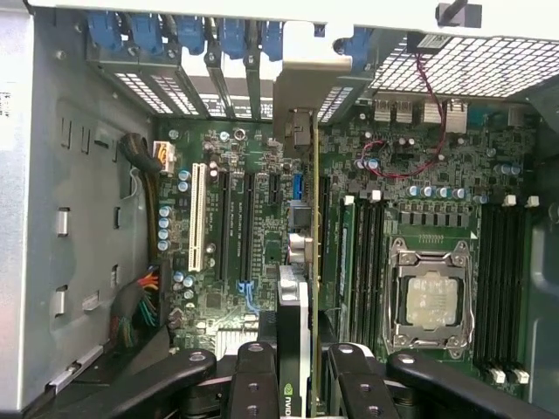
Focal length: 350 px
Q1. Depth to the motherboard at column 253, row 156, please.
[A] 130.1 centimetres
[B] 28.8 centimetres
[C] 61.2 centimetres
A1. B

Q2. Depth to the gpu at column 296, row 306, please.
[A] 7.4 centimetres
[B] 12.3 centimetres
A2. B

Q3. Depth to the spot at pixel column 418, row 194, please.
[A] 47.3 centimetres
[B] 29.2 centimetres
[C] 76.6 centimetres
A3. B

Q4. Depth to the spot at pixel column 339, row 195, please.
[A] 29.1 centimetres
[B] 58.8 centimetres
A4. A

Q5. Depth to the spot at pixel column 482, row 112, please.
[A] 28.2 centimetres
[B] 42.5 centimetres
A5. A

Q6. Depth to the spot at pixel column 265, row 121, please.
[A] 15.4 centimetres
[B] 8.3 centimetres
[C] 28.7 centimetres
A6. C

